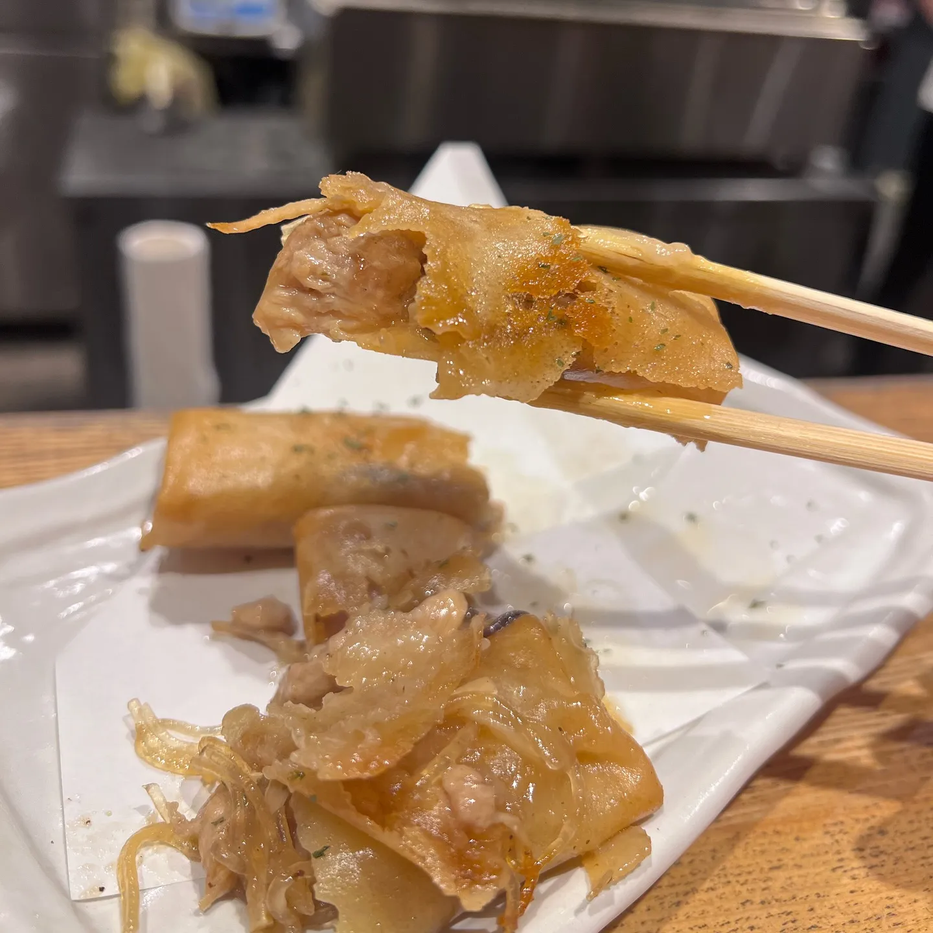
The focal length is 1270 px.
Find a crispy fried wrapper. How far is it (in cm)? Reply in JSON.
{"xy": [479, 296], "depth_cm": 19.7}
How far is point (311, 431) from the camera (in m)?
0.240
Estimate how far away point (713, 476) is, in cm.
25.0
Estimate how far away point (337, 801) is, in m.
0.192
